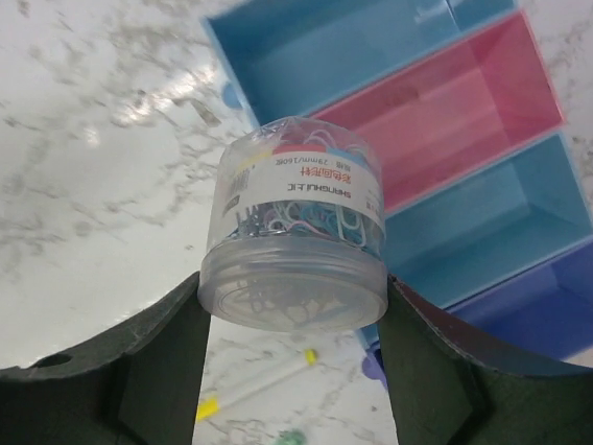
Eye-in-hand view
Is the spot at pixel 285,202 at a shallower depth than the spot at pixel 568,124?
Yes.
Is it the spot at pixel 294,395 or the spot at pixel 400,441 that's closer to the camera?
The spot at pixel 400,441.
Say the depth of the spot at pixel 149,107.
12.1 in.
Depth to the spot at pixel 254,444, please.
14.2 in.
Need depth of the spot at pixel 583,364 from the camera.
14.0 in.
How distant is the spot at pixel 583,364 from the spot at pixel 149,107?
16.7 in.
